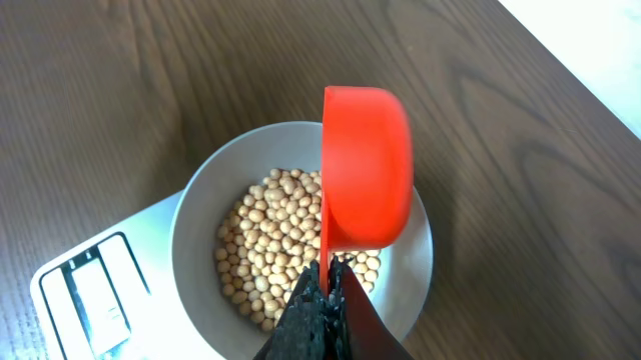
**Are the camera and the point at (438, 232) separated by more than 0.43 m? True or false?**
false

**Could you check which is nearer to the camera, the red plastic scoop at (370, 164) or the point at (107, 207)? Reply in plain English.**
Between the red plastic scoop at (370, 164) and the point at (107, 207), the one that comes first in depth is the red plastic scoop at (370, 164).

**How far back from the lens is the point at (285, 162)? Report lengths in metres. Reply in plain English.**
The point at (285, 162) has a depth from the camera of 0.190 m.

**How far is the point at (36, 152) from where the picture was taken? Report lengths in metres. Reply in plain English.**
From the lens, the point at (36, 152) is about 0.235 m away.

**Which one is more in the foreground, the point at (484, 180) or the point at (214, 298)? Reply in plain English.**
In the depth comparison of the point at (484, 180) and the point at (214, 298), the closer one is the point at (214, 298).

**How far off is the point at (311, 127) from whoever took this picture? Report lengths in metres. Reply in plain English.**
The point at (311, 127) appears at a camera distance of 0.168 m.

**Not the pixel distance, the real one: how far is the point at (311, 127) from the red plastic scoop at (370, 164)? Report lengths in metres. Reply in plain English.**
The distance of the point at (311, 127) from the red plastic scoop at (370, 164) is about 0.079 m.

